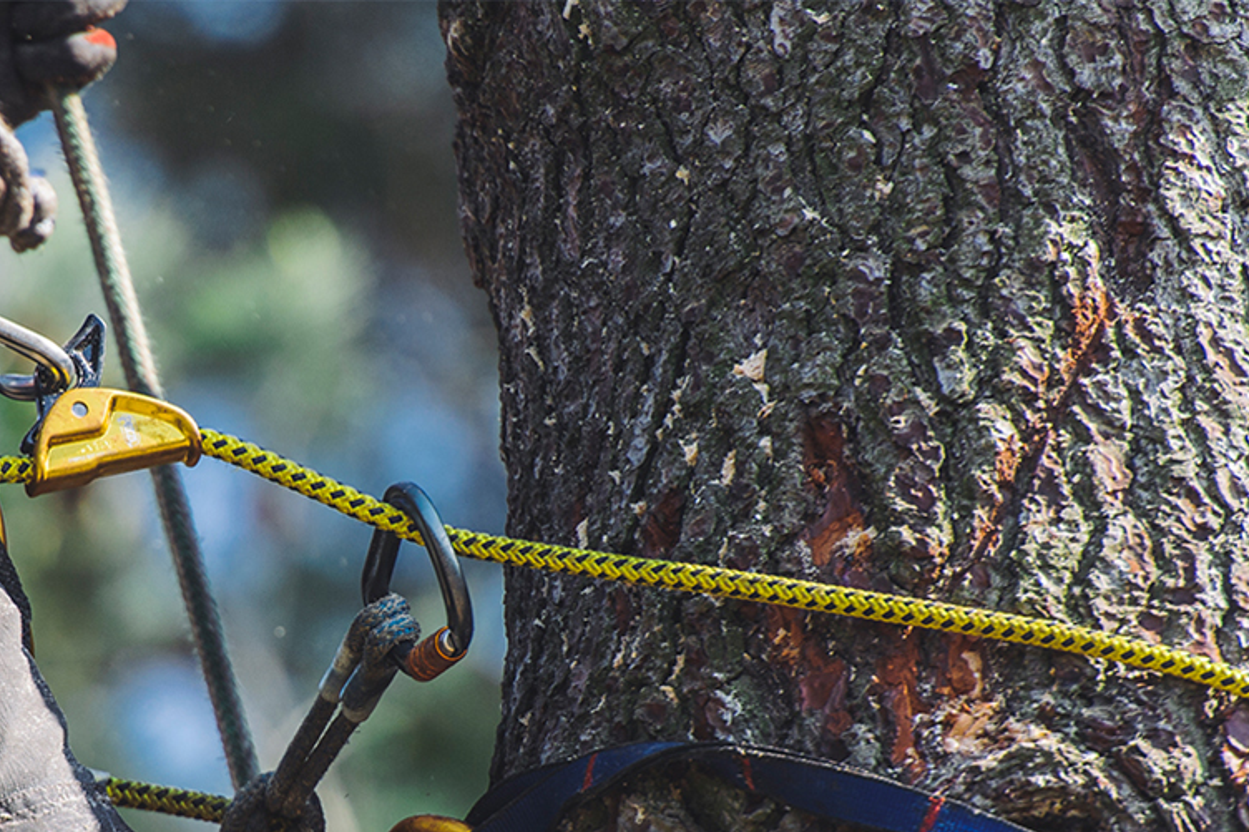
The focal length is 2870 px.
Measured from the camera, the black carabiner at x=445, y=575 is 117.0 cm away.
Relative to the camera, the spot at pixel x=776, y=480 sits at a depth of 118.8 cm.
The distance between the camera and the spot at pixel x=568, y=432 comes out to 127.8 cm.
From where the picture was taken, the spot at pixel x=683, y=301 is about 123.4 cm away.
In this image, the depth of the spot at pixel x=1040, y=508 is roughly 114.7 cm.
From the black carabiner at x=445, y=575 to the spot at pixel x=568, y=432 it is 14.1 cm.
